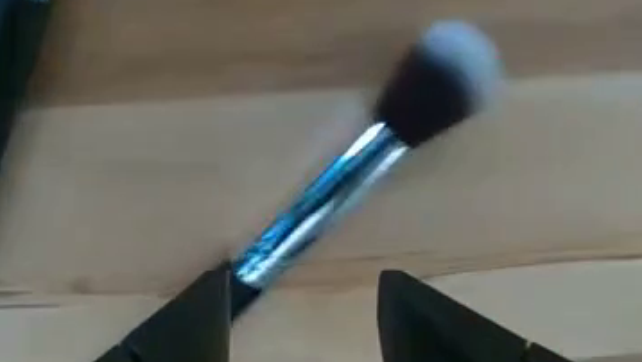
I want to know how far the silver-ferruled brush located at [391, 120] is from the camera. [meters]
I'd say 0.13 m.
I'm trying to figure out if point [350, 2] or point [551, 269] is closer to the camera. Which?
It looks like point [350, 2] is nearer.
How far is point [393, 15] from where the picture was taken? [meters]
Point [393, 15] sits about 0.12 m away.
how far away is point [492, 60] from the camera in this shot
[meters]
It's 0.13 m away.
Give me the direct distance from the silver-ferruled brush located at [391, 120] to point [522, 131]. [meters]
The distance is about 0.03 m.
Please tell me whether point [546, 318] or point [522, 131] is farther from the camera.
I think point [546, 318].
